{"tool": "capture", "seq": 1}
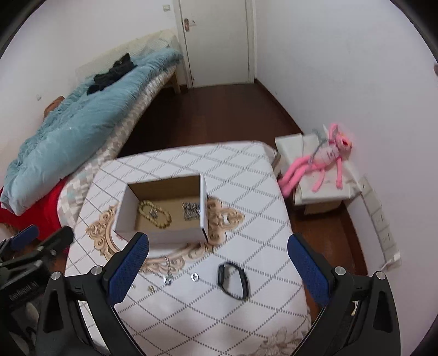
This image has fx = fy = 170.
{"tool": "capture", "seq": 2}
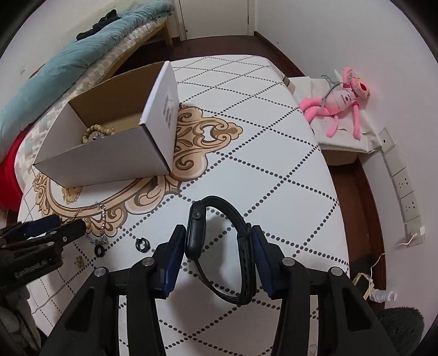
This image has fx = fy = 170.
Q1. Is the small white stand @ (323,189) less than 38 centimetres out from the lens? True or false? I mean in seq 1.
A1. false

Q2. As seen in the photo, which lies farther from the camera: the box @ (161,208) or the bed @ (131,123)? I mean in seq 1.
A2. the bed

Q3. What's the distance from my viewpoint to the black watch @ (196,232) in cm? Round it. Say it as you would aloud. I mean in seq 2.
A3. ten centimetres

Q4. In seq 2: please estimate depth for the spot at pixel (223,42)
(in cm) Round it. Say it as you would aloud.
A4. one hundred thirty-five centimetres

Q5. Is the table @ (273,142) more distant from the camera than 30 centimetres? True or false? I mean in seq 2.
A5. false

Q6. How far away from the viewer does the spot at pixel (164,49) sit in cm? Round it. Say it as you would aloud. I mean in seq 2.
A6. one hundred forty-one centimetres

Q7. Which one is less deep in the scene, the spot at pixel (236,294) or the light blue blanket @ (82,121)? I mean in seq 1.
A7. the spot at pixel (236,294)

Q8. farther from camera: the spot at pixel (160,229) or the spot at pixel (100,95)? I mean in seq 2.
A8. the spot at pixel (100,95)

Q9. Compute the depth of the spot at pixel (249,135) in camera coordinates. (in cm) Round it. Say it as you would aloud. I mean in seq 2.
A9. eighteen centimetres

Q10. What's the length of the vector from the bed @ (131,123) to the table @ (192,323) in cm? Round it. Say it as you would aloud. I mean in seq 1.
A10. eighty-five centimetres

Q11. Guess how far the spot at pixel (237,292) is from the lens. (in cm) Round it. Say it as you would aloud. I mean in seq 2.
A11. twelve centimetres

